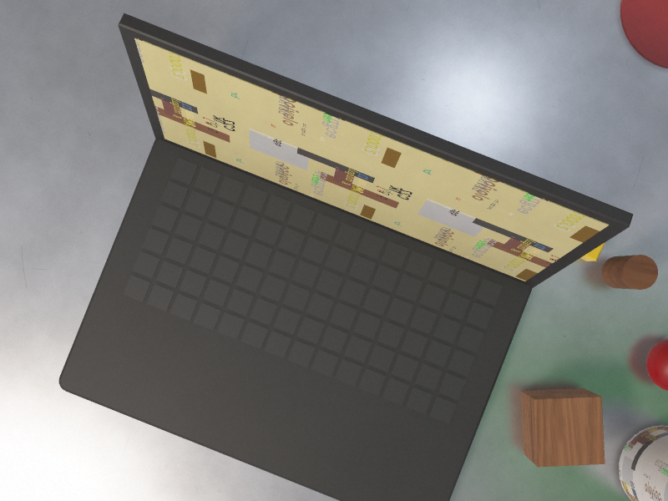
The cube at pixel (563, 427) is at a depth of 25.8in.
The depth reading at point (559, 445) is 25.8in.
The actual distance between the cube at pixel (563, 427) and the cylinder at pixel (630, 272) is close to 4.7in.
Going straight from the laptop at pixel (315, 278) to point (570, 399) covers 8.1in.
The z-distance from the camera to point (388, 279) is 27.3in.
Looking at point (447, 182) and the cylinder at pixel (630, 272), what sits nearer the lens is point (447, 182).
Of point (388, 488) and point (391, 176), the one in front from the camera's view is point (391, 176).
